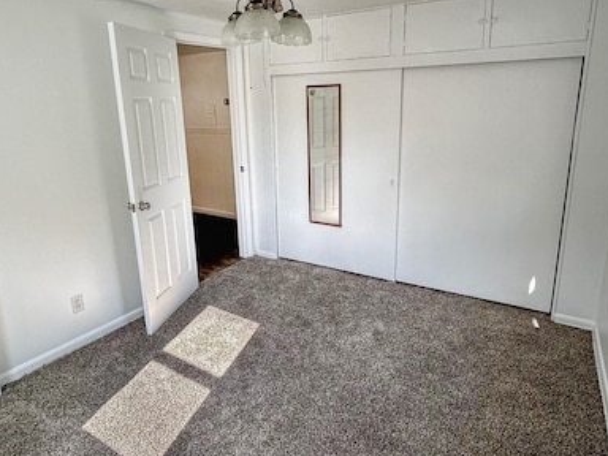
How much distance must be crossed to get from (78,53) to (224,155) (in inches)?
108

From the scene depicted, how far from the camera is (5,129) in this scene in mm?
2099

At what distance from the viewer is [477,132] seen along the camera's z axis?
2.82 metres

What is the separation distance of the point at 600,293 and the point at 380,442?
1.78 m

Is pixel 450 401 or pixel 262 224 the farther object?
pixel 262 224

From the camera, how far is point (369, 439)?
1.92 meters

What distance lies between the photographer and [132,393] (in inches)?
87.4

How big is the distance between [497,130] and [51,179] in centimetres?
292

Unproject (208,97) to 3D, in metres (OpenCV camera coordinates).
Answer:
(-1.21, -1.68, 4.90)

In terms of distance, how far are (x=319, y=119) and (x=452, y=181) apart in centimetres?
122

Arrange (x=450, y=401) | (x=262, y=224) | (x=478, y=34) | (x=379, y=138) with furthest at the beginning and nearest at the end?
(x=262, y=224) → (x=379, y=138) → (x=478, y=34) → (x=450, y=401)

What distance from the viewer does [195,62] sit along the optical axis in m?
4.83

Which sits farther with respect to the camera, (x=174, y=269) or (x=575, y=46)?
(x=174, y=269)

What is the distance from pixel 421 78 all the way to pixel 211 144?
3047mm

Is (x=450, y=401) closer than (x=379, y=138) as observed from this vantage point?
Yes

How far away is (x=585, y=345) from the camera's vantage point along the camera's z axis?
2.55 meters

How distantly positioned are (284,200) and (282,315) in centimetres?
124

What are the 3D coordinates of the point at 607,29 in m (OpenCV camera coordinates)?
(1.77, -1.17, 2.24)

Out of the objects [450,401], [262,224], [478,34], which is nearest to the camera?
[450,401]

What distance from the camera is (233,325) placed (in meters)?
2.86

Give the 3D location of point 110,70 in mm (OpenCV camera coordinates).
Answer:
(-1262, -1035, 2499)

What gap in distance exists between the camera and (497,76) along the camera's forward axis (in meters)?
2.66

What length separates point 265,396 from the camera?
2190mm
